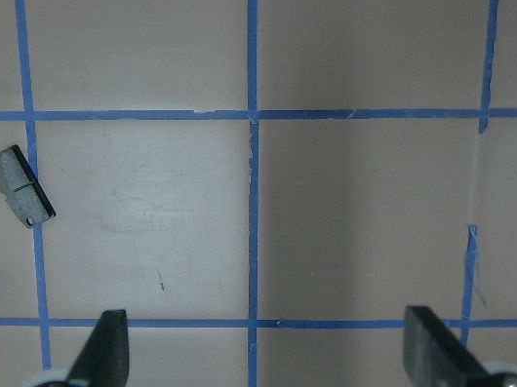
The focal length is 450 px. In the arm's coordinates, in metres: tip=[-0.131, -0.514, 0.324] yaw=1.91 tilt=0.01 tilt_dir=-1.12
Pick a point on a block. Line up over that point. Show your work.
Block: pixel (20, 198)
Spot straight below the gripper: (246, 172)
Offset right in the picture ≈ -0.245 m
Offset up in the picture ≈ -0.022 m
Picture right, in the arm's axes = (cos(yaw), sin(yaw)) = (cos(1.91), sin(1.91)) = (-0.333, 0.943)
Picture up, in the arm's axes = (-sin(yaw), cos(yaw)) = (-0.943, -0.333)
Move = offset right · picture right + offset up · picture up = -0.245 · (-0.333, 0.943) + (-0.022) · (-0.943, -0.333) = (0.102, -0.224) m
New position = tip + move = (-0.131, -0.514) + (0.102, -0.224) = (-0.029, -0.738) m
Length of the move = √(0.102² + (-0.224)²) = 0.246 m
Lined up before moving (within 0.02 m)? 0.246 ≥ 0.02, so no
